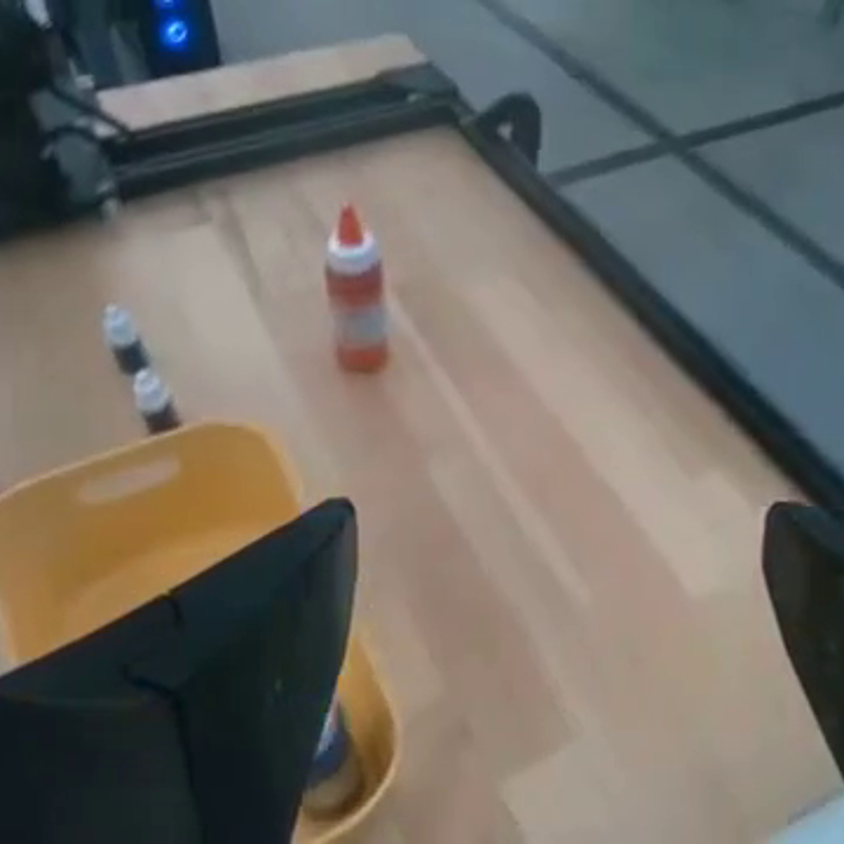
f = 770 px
### Does a push to the left in the image carry the bottle at x=355, y=266 toward or away from the white cap at x=151, y=395?
Toward.

### If the image were rotated 180 degrees in its own plane, which side of the bottle at x=355, y=266 would the white cap at x=151, y=395 be on, left or right?
Right.

